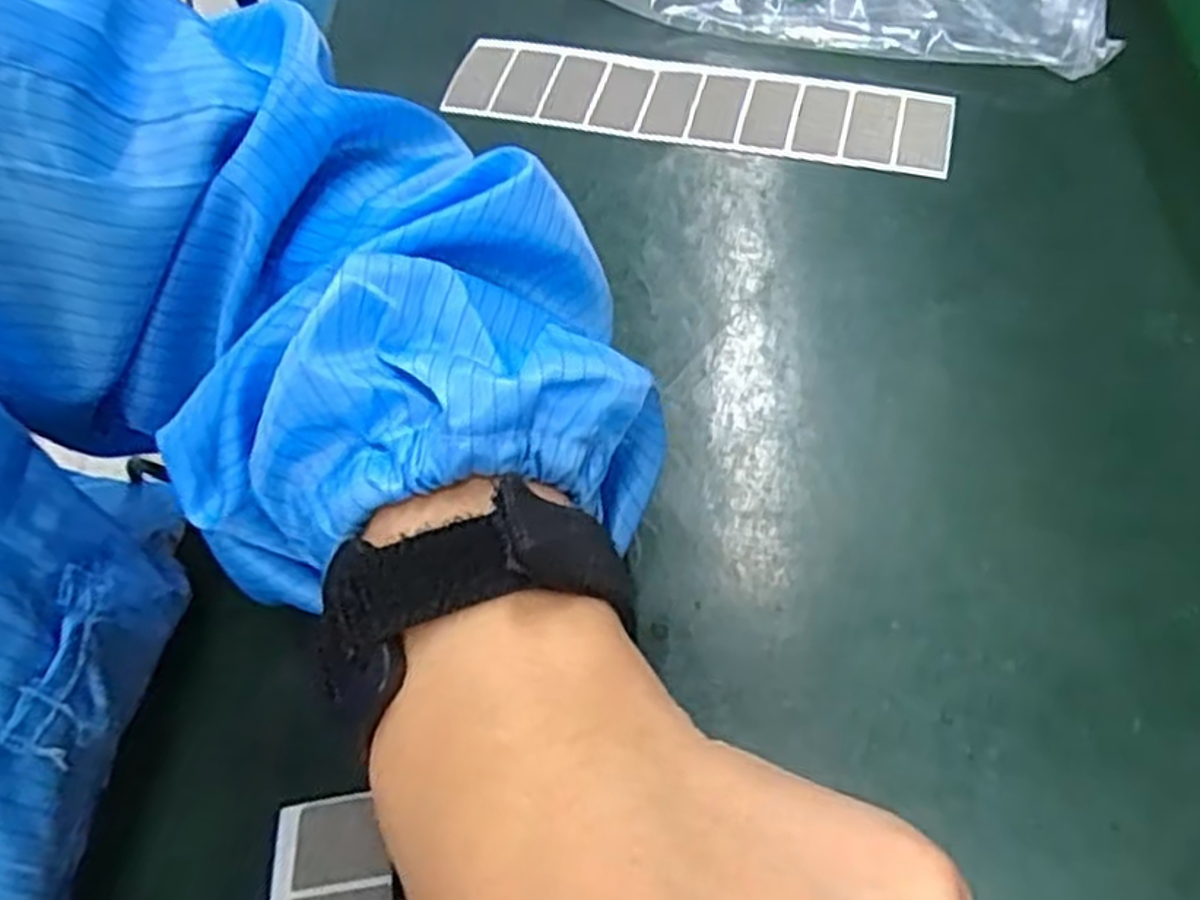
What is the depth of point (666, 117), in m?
0.392
